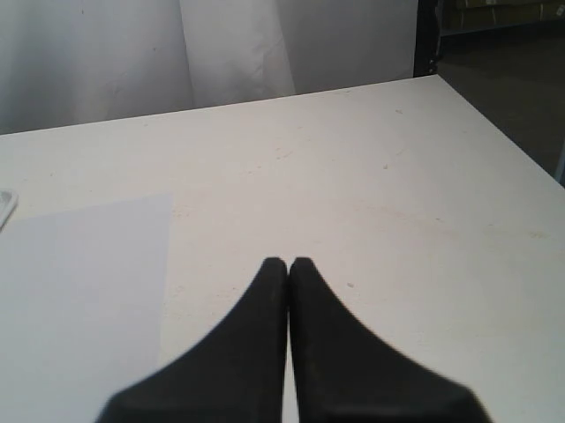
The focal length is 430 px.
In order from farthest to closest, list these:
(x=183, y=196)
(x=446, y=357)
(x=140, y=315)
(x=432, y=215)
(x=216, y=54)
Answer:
(x=216, y=54), (x=183, y=196), (x=432, y=215), (x=140, y=315), (x=446, y=357)

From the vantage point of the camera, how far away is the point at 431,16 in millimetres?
739

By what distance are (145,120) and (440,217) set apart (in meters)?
0.449

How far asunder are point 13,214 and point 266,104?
0.361 metres

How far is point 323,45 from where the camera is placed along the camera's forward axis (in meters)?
0.739

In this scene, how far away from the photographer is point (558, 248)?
359mm

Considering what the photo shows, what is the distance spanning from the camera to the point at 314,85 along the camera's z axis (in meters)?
0.769

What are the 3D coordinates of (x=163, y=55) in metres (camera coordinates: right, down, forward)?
(-0.189, -0.224, 0.706)

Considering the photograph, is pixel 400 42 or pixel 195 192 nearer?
pixel 195 192

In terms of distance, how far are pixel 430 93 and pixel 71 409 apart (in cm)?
57.1

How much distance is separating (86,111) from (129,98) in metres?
0.076

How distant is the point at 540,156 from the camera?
1.686 meters

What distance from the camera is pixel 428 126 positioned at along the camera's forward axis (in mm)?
553

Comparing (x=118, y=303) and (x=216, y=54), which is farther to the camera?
(x=216, y=54)

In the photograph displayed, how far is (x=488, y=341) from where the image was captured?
296mm

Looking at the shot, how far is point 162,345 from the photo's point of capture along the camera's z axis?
12.48 inches

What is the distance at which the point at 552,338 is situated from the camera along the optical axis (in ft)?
0.963

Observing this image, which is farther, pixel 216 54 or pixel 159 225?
pixel 216 54

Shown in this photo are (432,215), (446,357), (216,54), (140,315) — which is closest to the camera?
(446,357)

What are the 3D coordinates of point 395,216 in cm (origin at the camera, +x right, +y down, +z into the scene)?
(10.9, 2.1, 41.2)

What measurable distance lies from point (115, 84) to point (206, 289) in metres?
0.494

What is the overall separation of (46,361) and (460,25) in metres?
2.706

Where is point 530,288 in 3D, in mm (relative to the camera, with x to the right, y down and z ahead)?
(187, 71, 329)
